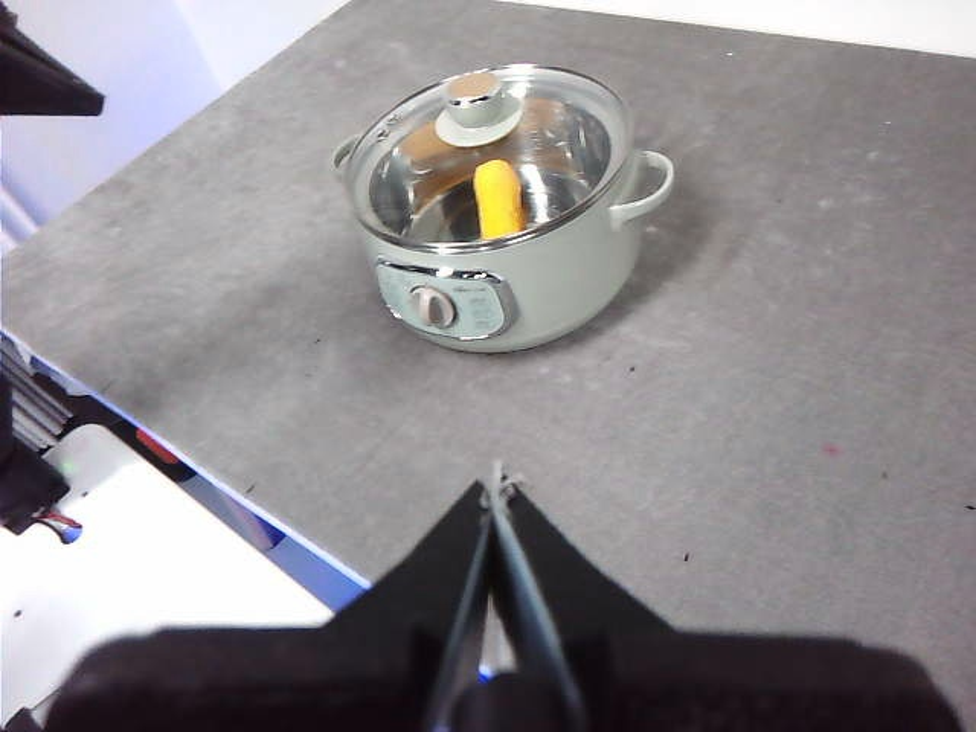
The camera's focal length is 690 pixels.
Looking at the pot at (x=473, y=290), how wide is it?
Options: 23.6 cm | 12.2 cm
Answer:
23.6 cm
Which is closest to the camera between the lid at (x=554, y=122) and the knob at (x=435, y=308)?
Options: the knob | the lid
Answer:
the knob
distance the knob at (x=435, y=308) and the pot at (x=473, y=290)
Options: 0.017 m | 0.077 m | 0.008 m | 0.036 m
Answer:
0.036 m
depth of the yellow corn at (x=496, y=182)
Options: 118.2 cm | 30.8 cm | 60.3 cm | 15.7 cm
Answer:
60.3 cm
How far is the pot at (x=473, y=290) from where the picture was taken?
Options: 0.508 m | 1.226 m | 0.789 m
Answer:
0.508 m
